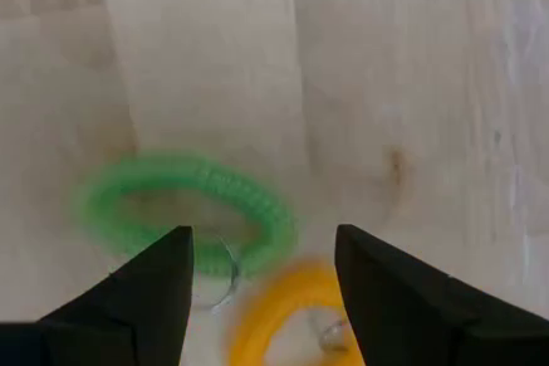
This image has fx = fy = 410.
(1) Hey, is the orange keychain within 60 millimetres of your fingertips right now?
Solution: Yes
